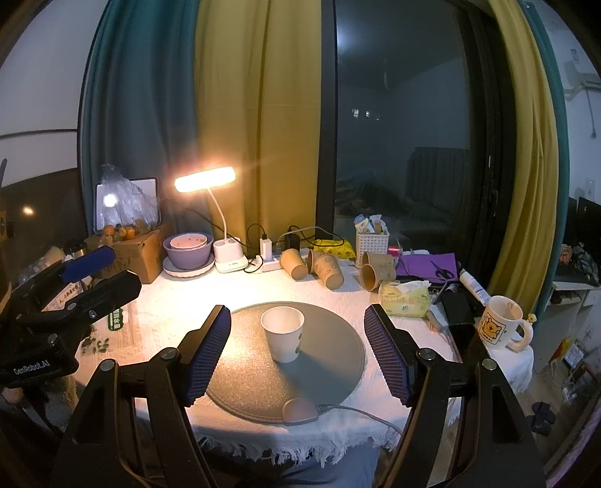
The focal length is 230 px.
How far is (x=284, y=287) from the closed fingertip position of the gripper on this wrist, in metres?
0.497

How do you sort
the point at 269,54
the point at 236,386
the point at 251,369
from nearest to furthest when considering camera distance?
the point at 236,386 → the point at 251,369 → the point at 269,54

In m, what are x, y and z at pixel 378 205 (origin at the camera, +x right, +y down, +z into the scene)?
(0.322, -0.161, 0.866)

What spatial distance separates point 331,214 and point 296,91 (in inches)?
16.86

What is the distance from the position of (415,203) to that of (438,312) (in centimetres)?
59.5

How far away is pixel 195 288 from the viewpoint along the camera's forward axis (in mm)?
588

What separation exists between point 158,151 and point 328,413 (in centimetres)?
84.6

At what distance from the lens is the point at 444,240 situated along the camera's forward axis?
40.62 inches

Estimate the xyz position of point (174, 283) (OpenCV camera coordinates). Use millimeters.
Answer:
(-357, 108, 597)

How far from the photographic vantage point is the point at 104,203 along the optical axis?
535 millimetres

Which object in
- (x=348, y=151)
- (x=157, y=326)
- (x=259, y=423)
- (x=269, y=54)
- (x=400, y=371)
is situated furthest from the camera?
(x=348, y=151)

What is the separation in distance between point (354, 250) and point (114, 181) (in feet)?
2.789

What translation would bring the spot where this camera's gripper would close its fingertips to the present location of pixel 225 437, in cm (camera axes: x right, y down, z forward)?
(-10.3, 23.5, 10.2)

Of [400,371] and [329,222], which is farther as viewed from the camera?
[329,222]

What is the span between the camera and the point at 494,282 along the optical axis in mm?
815

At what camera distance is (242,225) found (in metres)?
0.720

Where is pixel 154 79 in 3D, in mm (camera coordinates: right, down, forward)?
(-466, -544, 498)

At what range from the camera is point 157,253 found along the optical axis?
0.615m

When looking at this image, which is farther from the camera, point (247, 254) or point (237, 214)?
point (247, 254)

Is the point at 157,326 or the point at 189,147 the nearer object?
the point at 157,326

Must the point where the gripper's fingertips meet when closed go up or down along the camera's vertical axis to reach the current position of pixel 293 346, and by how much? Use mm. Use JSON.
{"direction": "down", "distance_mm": 128}

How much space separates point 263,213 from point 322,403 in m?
0.574

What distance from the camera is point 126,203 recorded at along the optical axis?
1.864 ft

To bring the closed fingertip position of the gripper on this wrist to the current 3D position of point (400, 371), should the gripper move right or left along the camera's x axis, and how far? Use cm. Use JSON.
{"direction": "right", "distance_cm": 3.5}

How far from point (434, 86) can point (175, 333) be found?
4.312ft

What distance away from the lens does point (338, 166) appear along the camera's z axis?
76.5cm

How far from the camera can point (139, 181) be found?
63.2cm
